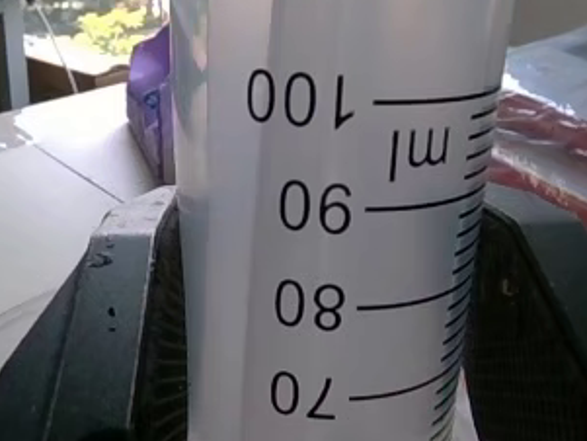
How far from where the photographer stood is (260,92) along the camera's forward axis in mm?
72

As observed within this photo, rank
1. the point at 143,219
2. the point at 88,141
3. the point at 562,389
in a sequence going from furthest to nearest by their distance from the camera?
1. the point at 88,141
2. the point at 143,219
3. the point at 562,389

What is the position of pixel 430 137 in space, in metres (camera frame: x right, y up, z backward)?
(0.013, 0.008, -0.074)

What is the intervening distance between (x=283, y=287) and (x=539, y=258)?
25 mm

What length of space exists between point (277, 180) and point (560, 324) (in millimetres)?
28

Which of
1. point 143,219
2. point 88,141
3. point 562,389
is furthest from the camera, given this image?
point 88,141

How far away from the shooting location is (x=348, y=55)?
0.07 meters

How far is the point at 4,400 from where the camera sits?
62 mm

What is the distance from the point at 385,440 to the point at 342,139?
0.04 m

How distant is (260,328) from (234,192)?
0.048ft

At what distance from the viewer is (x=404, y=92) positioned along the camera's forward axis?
7.2 centimetres

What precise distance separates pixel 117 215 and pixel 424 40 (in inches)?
1.65

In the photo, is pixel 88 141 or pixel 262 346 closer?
pixel 262 346

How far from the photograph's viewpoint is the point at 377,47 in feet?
0.23

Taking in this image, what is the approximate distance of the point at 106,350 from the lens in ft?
0.22

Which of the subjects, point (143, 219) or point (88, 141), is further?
point (88, 141)

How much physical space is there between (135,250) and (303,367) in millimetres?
21

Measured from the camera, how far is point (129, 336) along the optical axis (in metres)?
0.07

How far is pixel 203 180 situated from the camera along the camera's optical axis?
0.08 m

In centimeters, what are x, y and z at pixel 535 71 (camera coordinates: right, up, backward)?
(12.4, 7.8, -40.8)

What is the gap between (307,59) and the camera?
70mm

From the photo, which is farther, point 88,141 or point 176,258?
point 88,141

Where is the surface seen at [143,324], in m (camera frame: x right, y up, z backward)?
(-0.014, -0.009, -0.070)
